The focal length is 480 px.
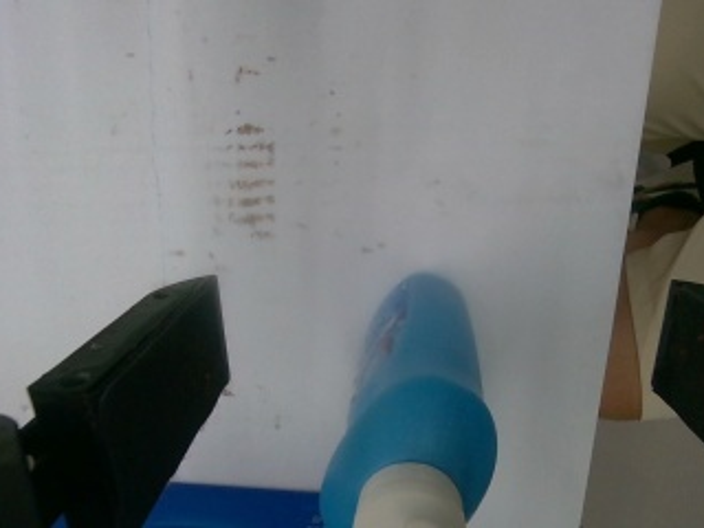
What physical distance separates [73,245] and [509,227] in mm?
278

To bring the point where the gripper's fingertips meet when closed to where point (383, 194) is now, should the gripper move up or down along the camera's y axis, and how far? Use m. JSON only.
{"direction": "up", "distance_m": 0.050}

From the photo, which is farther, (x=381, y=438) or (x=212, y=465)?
(x=212, y=465)

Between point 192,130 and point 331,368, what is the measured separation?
0.565ft

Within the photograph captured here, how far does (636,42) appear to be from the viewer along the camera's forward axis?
25.1 cm

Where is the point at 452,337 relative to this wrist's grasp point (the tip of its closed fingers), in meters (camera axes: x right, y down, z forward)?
(0.023, 0.023, 0.083)

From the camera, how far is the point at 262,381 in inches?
12.81

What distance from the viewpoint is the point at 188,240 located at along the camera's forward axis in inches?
12.24

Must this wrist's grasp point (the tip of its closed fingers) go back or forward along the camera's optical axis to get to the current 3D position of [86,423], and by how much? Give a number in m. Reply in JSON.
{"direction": "back", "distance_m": 0.051}

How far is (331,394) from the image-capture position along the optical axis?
0.321m

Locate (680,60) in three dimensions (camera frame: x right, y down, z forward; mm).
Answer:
(266, -165, 364)

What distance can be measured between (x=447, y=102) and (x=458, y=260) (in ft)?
0.308

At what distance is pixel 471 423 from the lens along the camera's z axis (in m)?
0.145

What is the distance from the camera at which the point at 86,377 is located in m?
0.064

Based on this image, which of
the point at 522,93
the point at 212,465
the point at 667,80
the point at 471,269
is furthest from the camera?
the point at 667,80

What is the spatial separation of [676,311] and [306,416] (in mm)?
277

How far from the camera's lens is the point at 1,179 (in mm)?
321

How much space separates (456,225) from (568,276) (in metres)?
0.076

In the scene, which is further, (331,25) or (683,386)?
(331,25)

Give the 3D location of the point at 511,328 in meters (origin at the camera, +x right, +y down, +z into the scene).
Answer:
(0.102, 0.041, 0.296)

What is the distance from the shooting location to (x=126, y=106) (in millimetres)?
301

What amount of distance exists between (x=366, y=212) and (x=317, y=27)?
4.31 inches

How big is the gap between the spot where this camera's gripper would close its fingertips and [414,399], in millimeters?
48

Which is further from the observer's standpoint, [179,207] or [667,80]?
[667,80]

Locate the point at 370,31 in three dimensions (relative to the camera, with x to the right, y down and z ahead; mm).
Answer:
(11, -133, 273)

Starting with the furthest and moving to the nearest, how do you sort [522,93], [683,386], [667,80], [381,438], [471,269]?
[667,80] > [471,269] > [522,93] > [381,438] > [683,386]

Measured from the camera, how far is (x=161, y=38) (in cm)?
29.1
